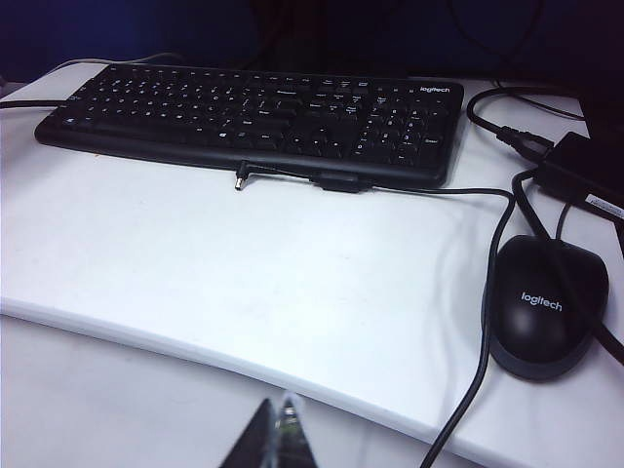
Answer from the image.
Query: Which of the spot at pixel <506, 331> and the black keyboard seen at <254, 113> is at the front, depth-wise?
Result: the spot at pixel <506, 331>
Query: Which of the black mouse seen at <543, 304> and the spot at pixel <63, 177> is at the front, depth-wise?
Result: the black mouse seen at <543, 304>
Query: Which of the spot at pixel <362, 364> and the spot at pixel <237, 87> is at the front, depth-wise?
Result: the spot at pixel <362, 364>
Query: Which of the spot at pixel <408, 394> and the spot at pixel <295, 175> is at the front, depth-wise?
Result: the spot at pixel <408, 394>
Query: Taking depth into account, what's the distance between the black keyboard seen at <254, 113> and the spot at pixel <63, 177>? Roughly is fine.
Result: 20 cm
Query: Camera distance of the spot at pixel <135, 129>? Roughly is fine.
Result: 46 cm
